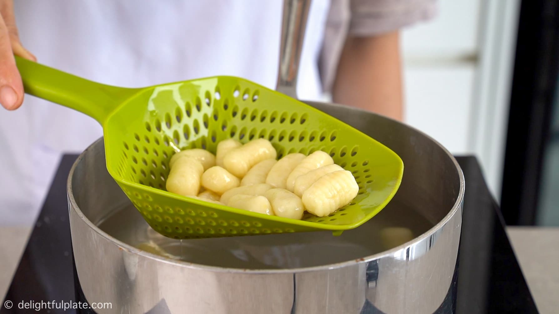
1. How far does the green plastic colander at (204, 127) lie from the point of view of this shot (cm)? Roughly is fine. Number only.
61
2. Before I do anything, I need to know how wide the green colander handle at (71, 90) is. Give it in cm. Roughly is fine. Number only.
2
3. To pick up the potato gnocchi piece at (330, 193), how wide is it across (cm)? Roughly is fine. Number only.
2
